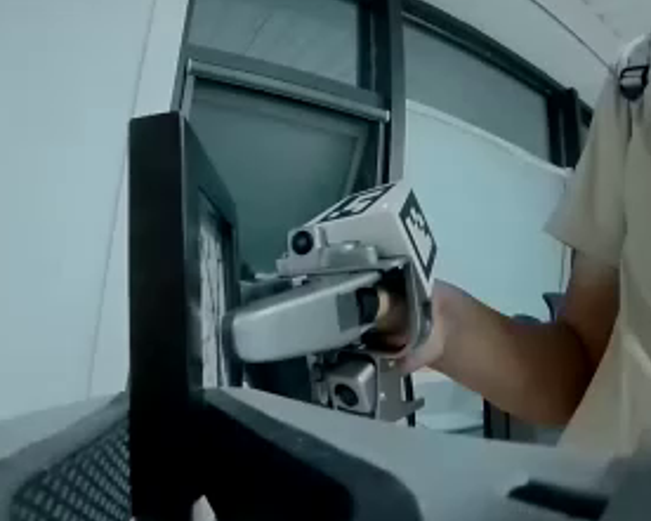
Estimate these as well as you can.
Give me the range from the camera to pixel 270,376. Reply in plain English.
21.0 centimeters, roughly.

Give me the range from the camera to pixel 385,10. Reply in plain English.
151.6 centimeters, roughly.

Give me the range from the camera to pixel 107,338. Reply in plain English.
71.6 centimeters, roughly.

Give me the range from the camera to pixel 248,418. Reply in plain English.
9.5 centimeters, roughly.

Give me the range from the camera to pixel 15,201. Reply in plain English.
61.8 centimeters, roughly.

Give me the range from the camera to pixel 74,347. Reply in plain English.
71.1 centimeters, roughly.

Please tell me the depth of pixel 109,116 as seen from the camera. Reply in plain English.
I'd estimate 72.8 centimeters.

